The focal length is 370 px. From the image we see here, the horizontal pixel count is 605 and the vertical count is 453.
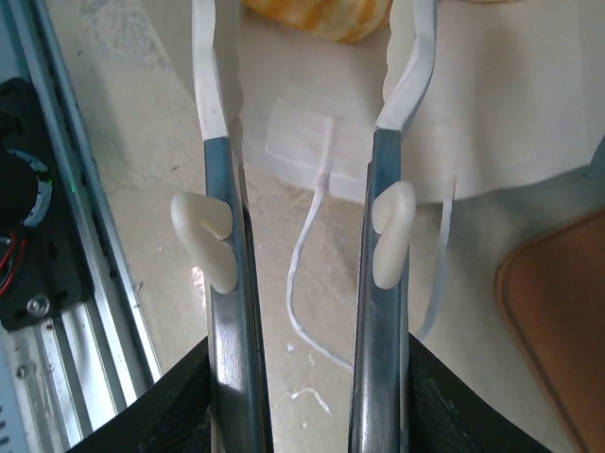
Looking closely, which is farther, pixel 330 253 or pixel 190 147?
pixel 190 147

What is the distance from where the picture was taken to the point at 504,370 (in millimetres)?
224

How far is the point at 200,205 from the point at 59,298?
255 mm

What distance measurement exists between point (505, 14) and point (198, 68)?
0.763ft

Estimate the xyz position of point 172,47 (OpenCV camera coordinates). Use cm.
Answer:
(-10.4, -14.2, 29.4)

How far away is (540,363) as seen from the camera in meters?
0.220

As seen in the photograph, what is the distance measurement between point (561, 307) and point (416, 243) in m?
0.093

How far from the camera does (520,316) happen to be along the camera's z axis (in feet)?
0.739

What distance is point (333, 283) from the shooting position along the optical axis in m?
0.248

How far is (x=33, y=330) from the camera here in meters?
0.275

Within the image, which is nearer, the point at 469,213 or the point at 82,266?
the point at 469,213

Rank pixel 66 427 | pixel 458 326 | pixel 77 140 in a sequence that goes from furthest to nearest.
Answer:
pixel 77 140
pixel 66 427
pixel 458 326

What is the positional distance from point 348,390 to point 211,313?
0.618 ft

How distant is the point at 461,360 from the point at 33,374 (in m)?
0.301

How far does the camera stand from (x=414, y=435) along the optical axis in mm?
76

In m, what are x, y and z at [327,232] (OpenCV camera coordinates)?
(0.017, 0.006, 0.254)

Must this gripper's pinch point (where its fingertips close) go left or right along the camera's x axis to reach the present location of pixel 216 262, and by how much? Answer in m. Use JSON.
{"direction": "left", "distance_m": 0.019}

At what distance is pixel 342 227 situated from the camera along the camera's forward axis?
253mm

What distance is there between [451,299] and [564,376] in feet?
0.248

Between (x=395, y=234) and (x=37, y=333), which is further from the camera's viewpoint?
(x=37, y=333)

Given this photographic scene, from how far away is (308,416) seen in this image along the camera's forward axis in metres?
0.237

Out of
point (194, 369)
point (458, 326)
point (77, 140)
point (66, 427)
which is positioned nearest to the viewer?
point (194, 369)

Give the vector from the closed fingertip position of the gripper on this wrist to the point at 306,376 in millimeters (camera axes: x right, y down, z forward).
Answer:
(1, 67, 146)

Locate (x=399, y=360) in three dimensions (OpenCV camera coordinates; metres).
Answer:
(0.019, 0.026, 0.071)

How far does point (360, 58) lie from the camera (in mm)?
257

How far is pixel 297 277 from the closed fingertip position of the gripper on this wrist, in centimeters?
15.7

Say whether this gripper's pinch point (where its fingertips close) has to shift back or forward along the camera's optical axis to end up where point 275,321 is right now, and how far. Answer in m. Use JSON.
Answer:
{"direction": "forward", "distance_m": 0.154}
